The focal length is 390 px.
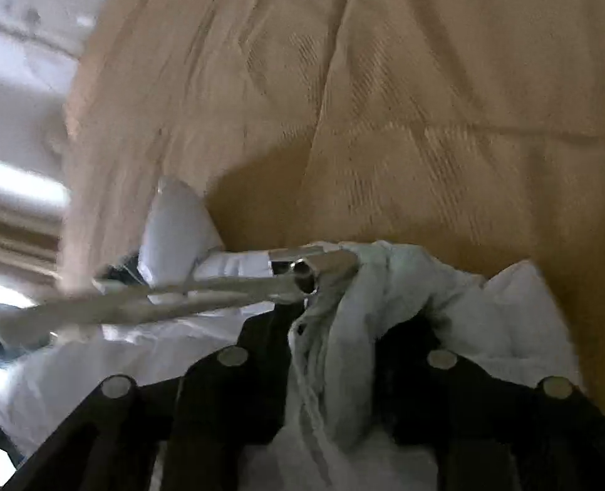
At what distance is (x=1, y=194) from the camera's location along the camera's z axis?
5.115ft

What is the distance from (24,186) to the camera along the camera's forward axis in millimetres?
1612

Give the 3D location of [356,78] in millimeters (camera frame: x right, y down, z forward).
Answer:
(35, -113, 244)

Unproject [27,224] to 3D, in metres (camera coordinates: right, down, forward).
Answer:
(-1.465, -0.051, 1.677)

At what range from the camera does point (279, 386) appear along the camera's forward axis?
77 mm

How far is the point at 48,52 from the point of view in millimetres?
1232

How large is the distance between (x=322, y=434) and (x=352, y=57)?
24.7 cm

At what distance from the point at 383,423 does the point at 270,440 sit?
24mm

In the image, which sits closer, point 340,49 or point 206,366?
point 206,366

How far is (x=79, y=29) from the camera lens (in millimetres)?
1165

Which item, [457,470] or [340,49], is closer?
[457,470]

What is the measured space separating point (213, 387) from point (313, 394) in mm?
20

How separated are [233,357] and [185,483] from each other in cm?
3.2

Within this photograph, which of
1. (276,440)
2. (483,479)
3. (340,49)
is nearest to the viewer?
(483,479)

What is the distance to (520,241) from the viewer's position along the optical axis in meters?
0.153

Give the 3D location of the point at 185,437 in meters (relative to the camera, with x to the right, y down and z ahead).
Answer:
(-0.021, 0.034, 0.060)

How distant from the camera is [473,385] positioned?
0.069m

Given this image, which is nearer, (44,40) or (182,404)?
(182,404)

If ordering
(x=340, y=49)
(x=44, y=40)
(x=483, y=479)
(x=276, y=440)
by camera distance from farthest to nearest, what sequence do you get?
1. (x=44, y=40)
2. (x=340, y=49)
3. (x=276, y=440)
4. (x=483, y=479)

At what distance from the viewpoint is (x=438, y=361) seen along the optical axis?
0.077 m

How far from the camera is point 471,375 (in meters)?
0.072

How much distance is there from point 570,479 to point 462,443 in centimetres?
2.2

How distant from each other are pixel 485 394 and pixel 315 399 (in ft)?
0.111
